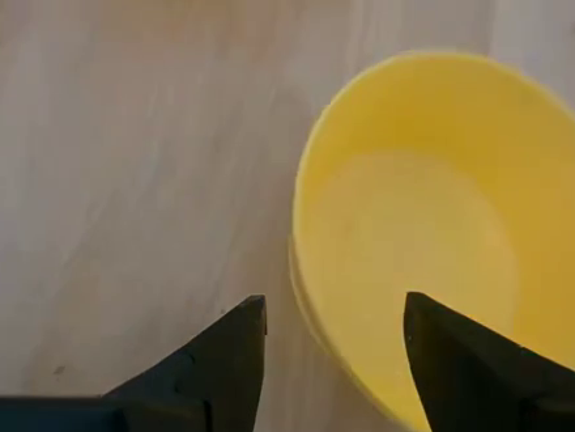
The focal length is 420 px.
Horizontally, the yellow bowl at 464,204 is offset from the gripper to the right.
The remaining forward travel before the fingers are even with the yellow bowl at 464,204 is 7 cm.
